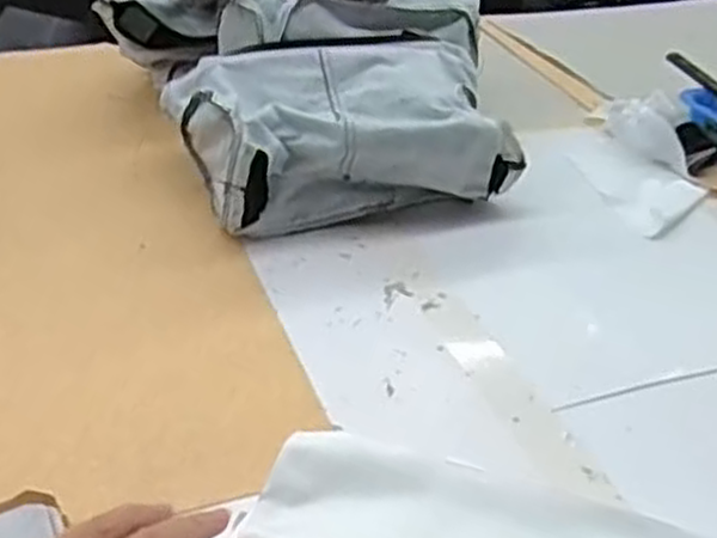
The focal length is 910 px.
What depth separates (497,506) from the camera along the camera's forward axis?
0.445 m

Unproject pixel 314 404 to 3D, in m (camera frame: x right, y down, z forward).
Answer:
(-0.029, 0.091, 0.609)

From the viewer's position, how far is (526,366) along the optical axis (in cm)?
64.8

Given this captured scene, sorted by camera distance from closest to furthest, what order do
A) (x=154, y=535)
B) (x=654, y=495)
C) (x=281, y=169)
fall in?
1. (x=154, y=535)
2. (x=654, y=495)
3. (x=281, y=169)

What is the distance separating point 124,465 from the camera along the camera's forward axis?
0.563 m

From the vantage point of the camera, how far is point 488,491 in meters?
0.451

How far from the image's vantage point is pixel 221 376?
631mm

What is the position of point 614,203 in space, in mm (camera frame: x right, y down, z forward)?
(242, -61, 845)

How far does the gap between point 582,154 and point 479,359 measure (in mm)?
360

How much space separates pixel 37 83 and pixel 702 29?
0.920 meters

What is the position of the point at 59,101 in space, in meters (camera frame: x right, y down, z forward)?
(-0.316, -0.177, 0.977)

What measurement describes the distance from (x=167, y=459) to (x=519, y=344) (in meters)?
0.264

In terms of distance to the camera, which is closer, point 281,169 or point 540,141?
point 281,169

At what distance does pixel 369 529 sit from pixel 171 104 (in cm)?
49.6

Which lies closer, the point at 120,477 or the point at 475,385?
the point at 120,477

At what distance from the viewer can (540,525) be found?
0.435 m

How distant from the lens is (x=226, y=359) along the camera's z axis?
25.49 inches

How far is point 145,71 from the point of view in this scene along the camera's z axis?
3.324 feet

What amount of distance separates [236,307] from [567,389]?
10.03 inches

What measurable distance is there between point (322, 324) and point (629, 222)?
12.47 inches

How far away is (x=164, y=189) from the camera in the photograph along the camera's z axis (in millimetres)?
829

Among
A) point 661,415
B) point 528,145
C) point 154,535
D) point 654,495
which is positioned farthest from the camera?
point 528,145

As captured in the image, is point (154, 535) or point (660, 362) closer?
point (154, 535)
